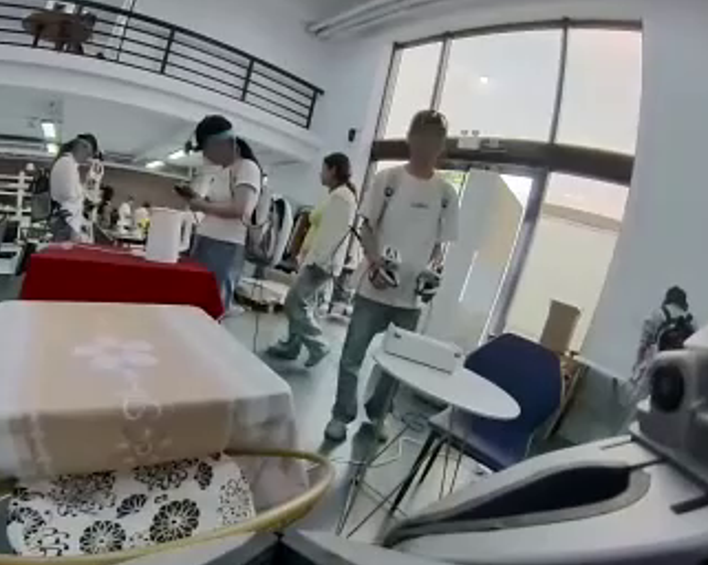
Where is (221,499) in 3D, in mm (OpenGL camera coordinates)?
(-217, -367, -453)

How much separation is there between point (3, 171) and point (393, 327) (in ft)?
16.66

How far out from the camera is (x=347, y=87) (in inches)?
213.99

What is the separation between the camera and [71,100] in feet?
10.31

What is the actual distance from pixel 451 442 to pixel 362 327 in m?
0.76

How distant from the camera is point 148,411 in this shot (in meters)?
0.42

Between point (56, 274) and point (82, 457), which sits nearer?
point (82, 457)

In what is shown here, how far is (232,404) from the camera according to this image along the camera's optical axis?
0.52 meters

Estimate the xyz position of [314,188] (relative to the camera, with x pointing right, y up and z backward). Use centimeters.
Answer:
(-61.4, 155.1, -556.6)

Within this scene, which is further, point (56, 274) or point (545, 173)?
point (545, 173)

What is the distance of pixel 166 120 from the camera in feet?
13.42

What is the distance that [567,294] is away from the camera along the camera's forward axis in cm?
342.7

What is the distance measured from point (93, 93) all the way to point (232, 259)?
3710mm

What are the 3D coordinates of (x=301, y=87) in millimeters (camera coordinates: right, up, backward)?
(-734, 3229, -5322)

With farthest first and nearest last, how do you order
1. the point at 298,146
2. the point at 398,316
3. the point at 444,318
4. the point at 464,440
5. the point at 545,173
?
the point at 298,146 > the point at 545,173 > the point at 444,318 > the point at 398,316 > the point at 464,440

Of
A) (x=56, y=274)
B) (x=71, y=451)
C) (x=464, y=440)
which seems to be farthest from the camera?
(x=464, y=440)

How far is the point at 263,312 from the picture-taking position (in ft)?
13.26

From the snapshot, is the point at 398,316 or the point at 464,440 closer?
the point at 464,440

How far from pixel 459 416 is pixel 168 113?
15.680ft

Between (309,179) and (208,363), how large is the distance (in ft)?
17.50

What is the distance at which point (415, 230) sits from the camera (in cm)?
172.8

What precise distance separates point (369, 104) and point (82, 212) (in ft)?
14.08

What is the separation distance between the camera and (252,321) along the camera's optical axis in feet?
11.57
